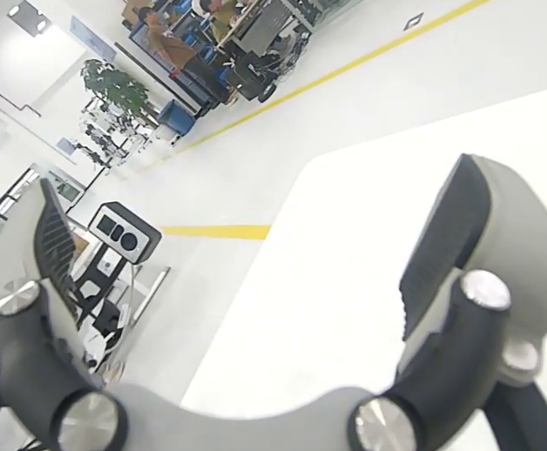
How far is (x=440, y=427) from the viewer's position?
71 millimetres

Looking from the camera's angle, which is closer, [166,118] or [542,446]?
[542,446]

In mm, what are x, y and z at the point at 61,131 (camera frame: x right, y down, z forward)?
(-3803, -1705, 6425)

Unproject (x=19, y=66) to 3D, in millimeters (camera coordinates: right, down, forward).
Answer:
(-4469, -2788, 6038)

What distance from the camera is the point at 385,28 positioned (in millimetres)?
2806

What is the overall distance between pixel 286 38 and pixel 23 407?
15.648 ft

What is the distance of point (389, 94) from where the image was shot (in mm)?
2222

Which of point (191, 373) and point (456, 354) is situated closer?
point (456, 354)

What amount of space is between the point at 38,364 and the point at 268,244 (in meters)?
0.73

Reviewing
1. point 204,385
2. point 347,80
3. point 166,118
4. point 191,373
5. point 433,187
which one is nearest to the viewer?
point 433,187

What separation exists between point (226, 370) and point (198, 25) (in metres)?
4.76

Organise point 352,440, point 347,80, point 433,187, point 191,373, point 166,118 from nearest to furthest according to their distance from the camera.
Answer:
point 352,440, point 433,187, point 191,373, point 347,80, point 166,118

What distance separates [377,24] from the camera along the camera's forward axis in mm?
2935

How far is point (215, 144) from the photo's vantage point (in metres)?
4.33

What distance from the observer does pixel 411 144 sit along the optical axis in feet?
2.14

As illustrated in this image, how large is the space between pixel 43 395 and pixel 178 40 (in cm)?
514.5

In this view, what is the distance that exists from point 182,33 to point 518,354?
5.23 metres

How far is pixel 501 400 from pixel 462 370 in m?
0.02

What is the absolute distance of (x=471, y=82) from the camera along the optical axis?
175.8 centimetres

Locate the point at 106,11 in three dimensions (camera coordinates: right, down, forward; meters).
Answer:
(-2.127, -2.724, 4.348)

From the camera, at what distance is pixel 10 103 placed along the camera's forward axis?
606.1cm

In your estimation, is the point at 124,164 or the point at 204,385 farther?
the point at 124,164

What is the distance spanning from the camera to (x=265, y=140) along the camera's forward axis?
10.764 feet
